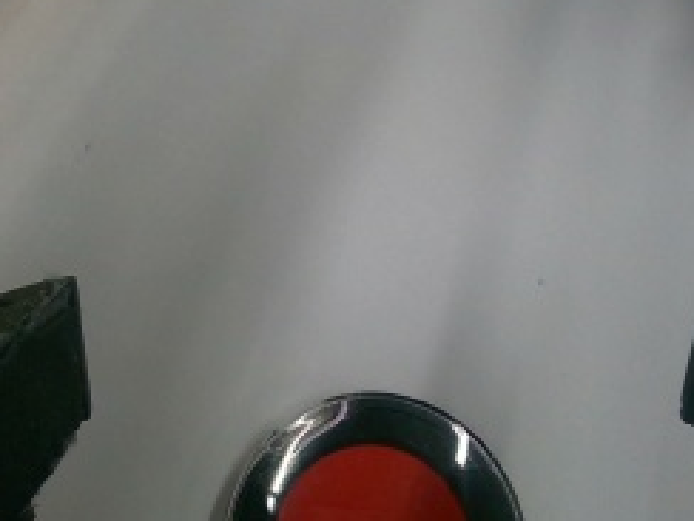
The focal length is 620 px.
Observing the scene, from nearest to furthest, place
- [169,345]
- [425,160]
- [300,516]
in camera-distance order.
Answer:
[300,516]
[169,345]
[425,160]

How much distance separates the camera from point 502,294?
160 millimetres

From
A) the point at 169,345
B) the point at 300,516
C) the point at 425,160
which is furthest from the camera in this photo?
the point at 425,160

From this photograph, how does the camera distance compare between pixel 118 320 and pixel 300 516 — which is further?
pixel 118 320

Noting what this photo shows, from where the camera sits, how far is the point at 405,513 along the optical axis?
129 mm

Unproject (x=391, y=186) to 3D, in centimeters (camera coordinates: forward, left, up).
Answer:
(17.1, -1.2, 2.0)

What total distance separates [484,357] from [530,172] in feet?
0.187

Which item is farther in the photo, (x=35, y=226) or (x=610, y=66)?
(x=610, y=66)

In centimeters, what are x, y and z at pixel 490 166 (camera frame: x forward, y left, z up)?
(17.6, -4.1, 2.7)

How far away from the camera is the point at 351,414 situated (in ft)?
0.443

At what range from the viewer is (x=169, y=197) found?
166 millimetres

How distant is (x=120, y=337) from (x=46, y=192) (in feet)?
0.157

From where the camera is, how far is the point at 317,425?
0.134 m

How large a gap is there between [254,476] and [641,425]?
0.092 m

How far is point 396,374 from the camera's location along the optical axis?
0.150 metres

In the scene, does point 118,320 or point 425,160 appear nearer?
point 118,320

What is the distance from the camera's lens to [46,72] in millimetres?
181

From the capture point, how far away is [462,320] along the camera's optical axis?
157mm

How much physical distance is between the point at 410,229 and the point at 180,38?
0.094 m

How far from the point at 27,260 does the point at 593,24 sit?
0.604 feet

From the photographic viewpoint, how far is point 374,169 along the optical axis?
17.3 centimetres

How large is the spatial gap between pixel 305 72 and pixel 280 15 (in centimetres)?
2.4

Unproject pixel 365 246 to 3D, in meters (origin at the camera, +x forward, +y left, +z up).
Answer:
(0.163, -0.005, 0.004)
